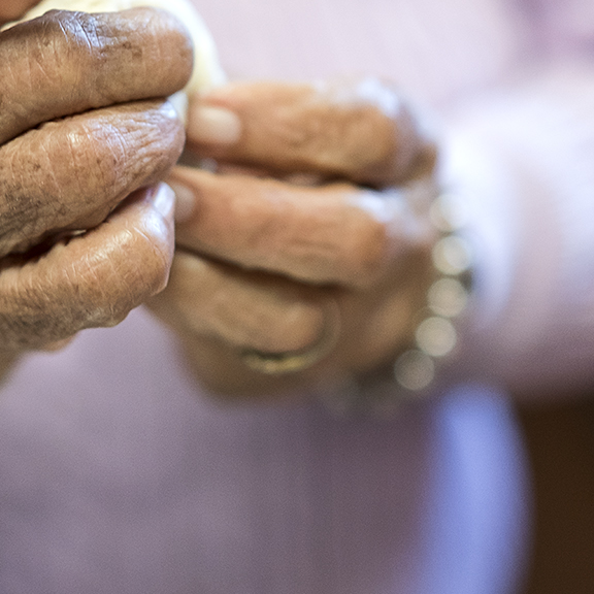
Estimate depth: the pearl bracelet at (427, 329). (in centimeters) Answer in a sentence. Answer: From the lens, the pearl bracelet at (427, 329) is about 31.8 cm away.
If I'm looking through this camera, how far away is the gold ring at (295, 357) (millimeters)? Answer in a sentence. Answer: The z-distance from the camera to the gold ring at (295, 357) is 265 mm.
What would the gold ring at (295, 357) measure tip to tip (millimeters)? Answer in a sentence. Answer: At its longest, the gold ring at (295, 357) measures roughly 21 mm.
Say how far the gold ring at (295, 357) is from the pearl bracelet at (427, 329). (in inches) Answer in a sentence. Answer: The direct distance between the gold ring at (295, 357) and the pearl bracelet at (427, 329) works out to 2.6 in.
